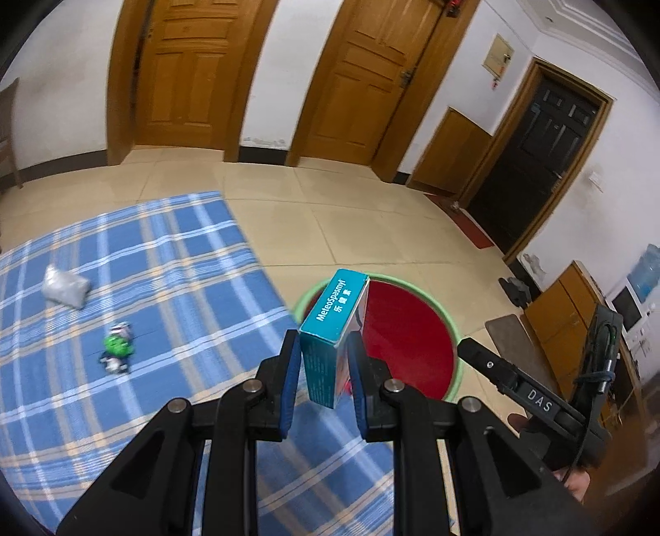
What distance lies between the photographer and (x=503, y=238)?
2.113m

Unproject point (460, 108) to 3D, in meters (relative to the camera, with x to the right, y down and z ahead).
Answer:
(1.163, -1.434, 1.647)

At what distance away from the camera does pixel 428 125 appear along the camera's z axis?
1.755 metres

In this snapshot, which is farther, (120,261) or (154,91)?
(154,91)

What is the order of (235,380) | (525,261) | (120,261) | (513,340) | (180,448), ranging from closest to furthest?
(180,448), (235,380), (120,261), (513,340), (525,261)

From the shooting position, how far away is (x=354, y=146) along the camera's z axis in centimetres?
204.1

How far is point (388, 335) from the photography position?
0.453 meters

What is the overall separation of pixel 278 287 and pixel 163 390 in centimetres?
82.4

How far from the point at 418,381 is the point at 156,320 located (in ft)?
1.281

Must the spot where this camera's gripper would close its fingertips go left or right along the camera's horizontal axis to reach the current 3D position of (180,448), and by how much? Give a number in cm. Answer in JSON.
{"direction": "left", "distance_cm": 3.7}

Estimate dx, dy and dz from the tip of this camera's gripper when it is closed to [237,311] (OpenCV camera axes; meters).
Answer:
(-0.090, 0.005, 0.113)

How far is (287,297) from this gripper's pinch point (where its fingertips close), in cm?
85.1

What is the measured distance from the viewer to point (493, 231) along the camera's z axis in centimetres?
220.8

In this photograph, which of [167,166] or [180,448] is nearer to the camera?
[180,448]

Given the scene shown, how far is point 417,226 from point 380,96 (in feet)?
3.764

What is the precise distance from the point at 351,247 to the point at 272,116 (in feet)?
3.335

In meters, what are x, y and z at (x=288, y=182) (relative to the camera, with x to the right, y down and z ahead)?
(-0.253, -0.590, 1.573)

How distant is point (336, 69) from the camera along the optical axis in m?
1.407

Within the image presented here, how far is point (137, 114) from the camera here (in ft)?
3.939

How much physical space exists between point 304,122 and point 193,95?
2.758 feet

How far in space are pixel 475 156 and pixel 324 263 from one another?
214.8 cm

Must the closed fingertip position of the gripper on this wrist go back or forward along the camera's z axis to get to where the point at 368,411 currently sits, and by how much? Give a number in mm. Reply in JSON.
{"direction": "back", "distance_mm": 63}

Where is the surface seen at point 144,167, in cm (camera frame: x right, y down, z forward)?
(-120.0, -69.7, 124.9)

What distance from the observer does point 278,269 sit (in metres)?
1.048

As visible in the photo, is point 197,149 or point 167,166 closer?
point 167,166

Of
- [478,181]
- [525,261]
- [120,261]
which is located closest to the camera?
[120,261]

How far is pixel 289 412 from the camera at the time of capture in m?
0.075
